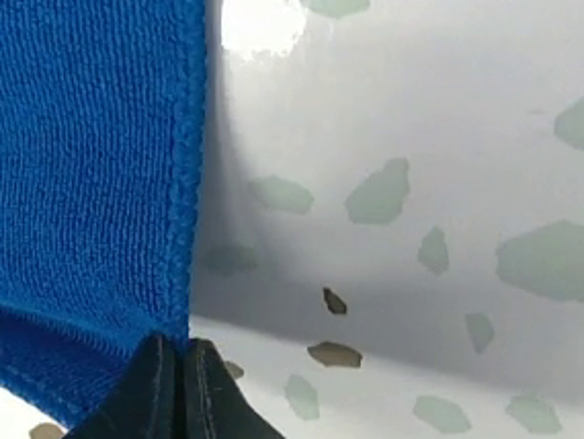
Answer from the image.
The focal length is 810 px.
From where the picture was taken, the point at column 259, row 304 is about 15.5 centimetres away.
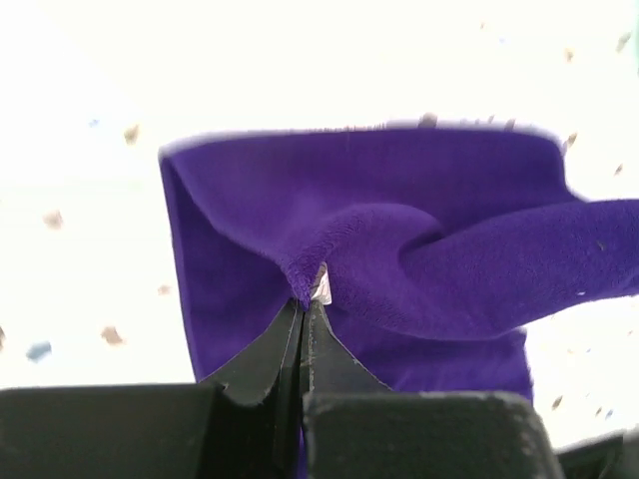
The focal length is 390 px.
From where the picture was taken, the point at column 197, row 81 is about 23.5 centimetres away.
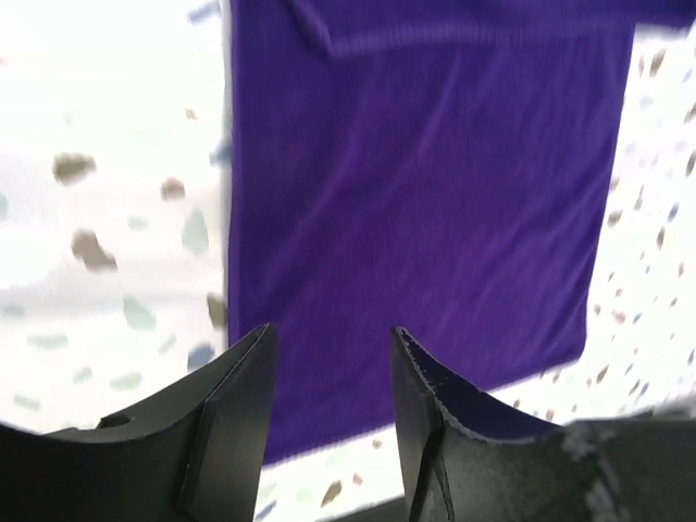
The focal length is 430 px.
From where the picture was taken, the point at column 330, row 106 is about 20.9 centimetres away.
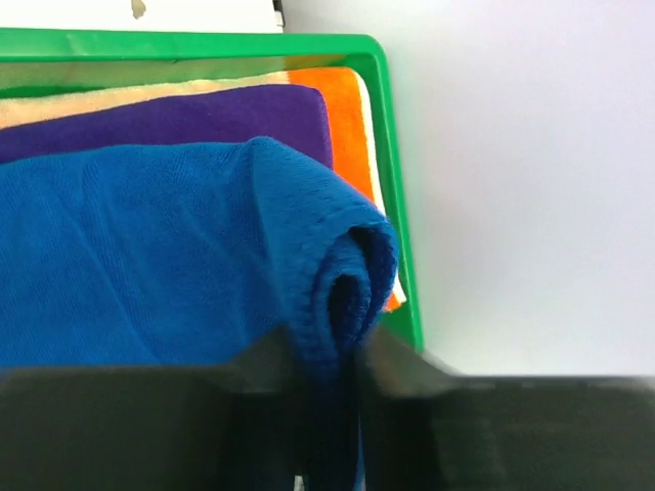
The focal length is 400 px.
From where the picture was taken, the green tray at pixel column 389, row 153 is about 27.8 centimetres away.
